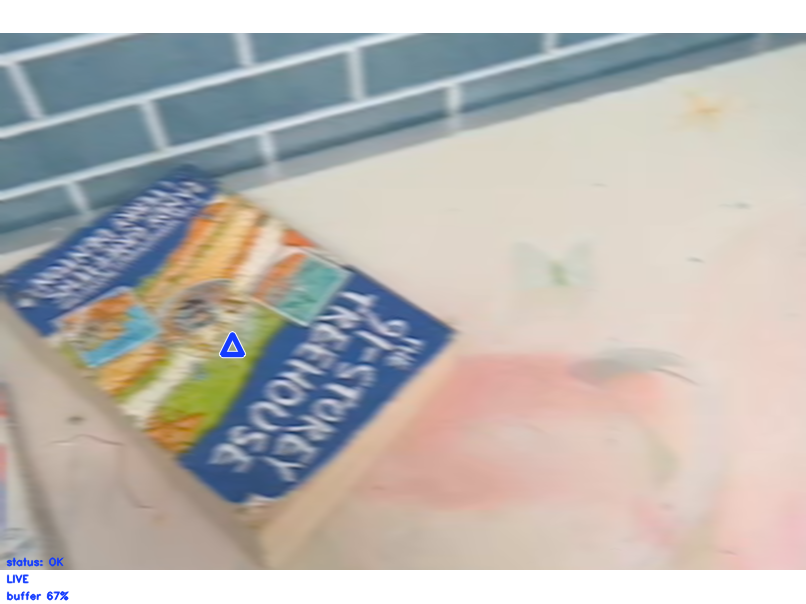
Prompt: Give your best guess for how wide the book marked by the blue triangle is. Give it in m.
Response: 0.124

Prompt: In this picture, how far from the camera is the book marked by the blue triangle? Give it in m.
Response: 0.371

